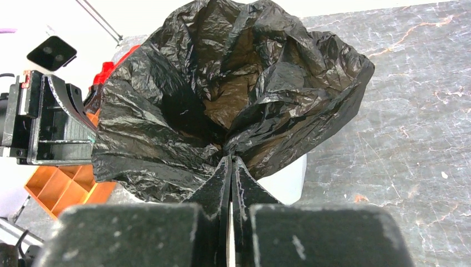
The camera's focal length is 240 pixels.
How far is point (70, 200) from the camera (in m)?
0.599
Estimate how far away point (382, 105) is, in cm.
44.1
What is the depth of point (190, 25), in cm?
27.3
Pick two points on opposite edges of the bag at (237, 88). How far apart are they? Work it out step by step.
Actual size ≈ 19.6 cm
Endpoints: (132, 193), (302, 25)
Size in the image = sqrt((302 - 132)^2 + (193 - 25)^2) = 239 px
